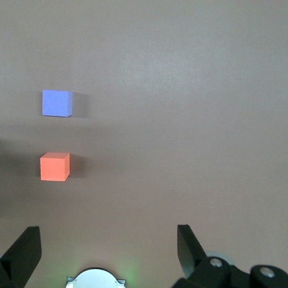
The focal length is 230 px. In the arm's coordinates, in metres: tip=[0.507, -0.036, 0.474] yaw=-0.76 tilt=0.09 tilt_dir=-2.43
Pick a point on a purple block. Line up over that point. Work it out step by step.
Purple block: pixel (57, 103)
Going straight down, the gripper lands at: (120, 131)
Error right in the image ~ -0.149 m
Error up in the image ~ 0.078 m
Image right, in the arm's axes = (cos(yaw), sin(yaw)) = (cos(-0.76), sin(-0.76)) = (0.725, -0.689)
Image up, in the arm's axes = (-sin(yaw), cos(yaw)) = (0.689, 0.725)
Move = error right * image right + error up * image up = -0.149 * (0.725, -0.689) + 0.078 * (0.689, 0.725) = (-0.054, 0.159) m
Goal = tip + move = (0.507, -0.036) + (-0.054, 0.159) = (0.453, 0.123) m
Distance to move = sqrt((-0.054)**2 + 0.159**2) = 0.168 m
Already lined up (within 0.02 m)? 0.168 >= 0.02, so no
